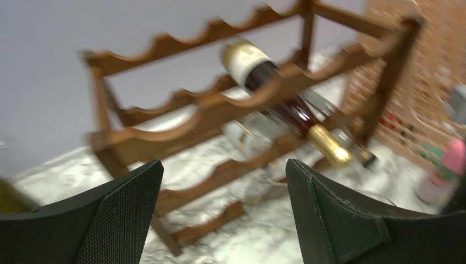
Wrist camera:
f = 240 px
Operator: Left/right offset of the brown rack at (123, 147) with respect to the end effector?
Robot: 0.094 metres left
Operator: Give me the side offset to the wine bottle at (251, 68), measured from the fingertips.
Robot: 0.038 metres right
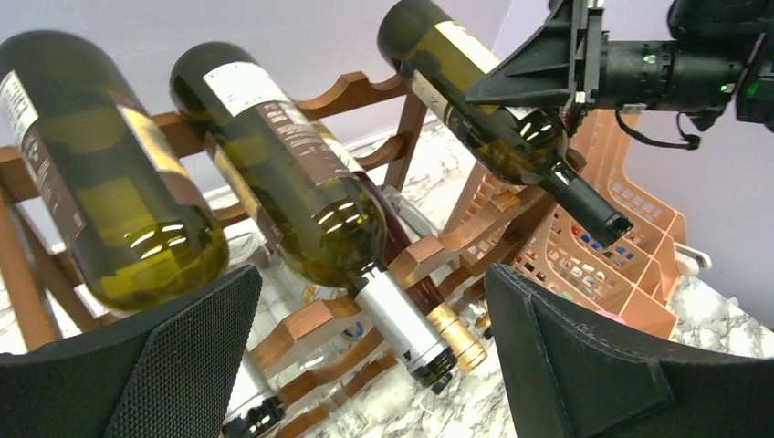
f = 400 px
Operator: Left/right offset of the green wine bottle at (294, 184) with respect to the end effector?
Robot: 0.051 metres left
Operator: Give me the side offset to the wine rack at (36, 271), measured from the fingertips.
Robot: 0.198 metres left
